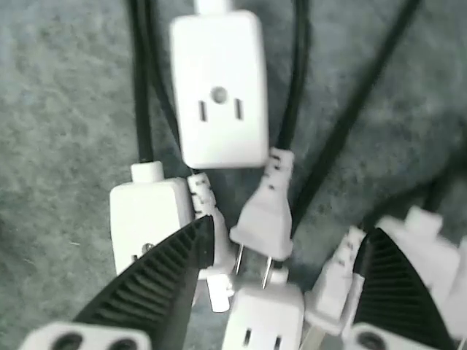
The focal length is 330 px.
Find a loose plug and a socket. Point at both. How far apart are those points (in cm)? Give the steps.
Loose plug: pixel (263, 219), depth ≈ 12.2 cm
Socket: pixel (259, 324), depth ≈ 12.7 cm
Difference in the image plane ≈ 4.1 cm
Depth difference = 12.7 - 12.2 = 0.5 cm
Total distance = sqrt(difference in the image plane^2 + depth difference^2) = sqrt(4.1^2 + 0.5^2) = 4.1 cm
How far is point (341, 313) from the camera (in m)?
0.12
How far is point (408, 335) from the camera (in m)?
0.08
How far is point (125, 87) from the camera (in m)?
0.13
